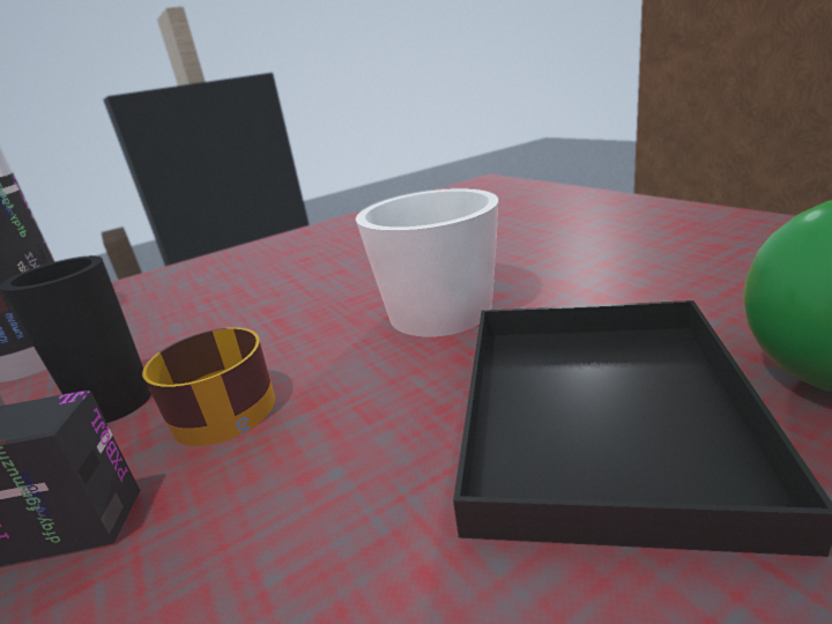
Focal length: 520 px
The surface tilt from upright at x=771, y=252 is 28°.
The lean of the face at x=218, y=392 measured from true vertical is 2°.
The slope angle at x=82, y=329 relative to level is 88°.
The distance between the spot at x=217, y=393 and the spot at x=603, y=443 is 14.0 cm.
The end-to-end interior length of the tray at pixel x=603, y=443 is 11.4 cm.
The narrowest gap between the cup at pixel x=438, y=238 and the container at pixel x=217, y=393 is 6.6 cm.
